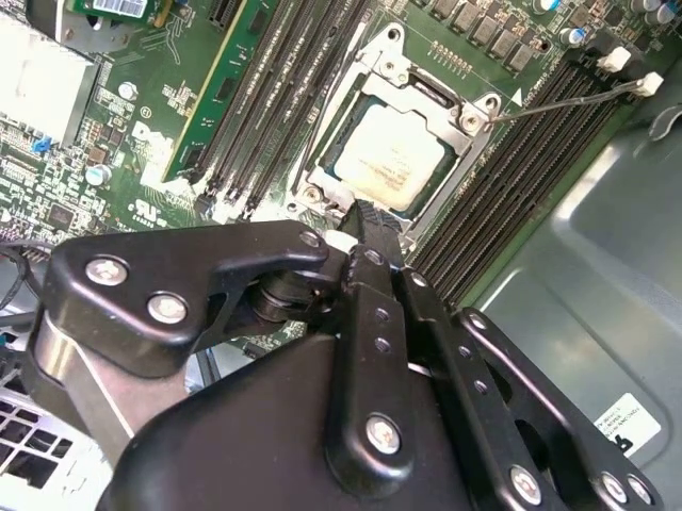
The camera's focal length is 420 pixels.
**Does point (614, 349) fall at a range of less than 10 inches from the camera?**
Yes

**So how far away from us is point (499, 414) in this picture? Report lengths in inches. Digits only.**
3.1

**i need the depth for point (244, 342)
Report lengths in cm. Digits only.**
25.3

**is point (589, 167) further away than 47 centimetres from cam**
No

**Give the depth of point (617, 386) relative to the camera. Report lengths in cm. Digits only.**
14.9

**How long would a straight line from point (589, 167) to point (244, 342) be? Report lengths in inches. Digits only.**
8.4

